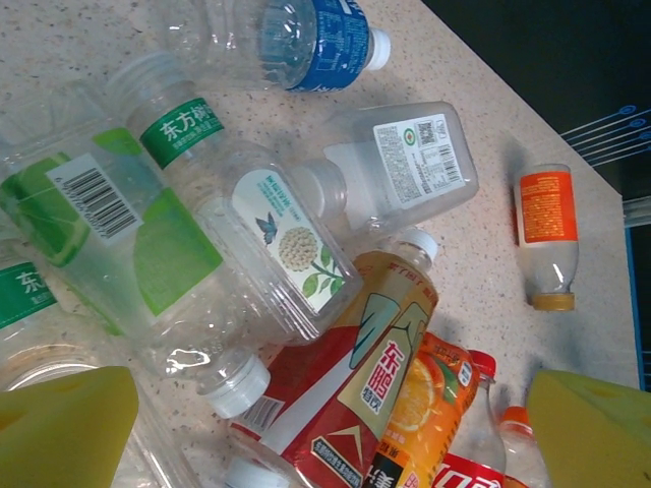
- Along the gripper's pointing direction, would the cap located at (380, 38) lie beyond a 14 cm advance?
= Yes.
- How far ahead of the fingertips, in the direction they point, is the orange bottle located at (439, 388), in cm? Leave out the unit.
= 11.2
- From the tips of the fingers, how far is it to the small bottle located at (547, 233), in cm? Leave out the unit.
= 40.0
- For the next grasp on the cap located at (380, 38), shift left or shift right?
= right
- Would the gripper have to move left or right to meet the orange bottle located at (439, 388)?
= right
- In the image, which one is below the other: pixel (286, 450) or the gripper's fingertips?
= Pixel (286, 450).
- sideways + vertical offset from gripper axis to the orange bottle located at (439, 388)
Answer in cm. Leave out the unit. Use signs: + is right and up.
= [6.8, -12.0]
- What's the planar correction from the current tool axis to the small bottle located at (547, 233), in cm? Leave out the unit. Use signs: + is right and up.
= [22.7, -10.6]
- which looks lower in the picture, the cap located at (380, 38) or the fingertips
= The fingertips.
